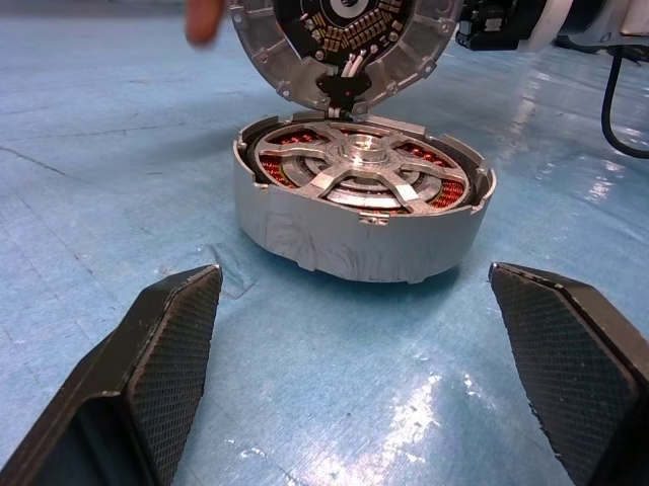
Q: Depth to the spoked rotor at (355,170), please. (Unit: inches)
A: The depth is 5.1 inches.
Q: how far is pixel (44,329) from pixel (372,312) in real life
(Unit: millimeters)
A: Around 89 millimeters, point to point.
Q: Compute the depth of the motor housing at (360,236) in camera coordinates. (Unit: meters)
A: I'd estimate 0.106 meters.
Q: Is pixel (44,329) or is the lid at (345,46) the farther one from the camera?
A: The lid at (345,46).
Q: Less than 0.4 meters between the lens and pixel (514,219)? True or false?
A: True
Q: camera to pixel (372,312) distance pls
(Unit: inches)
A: Approximately 4.8 inches.
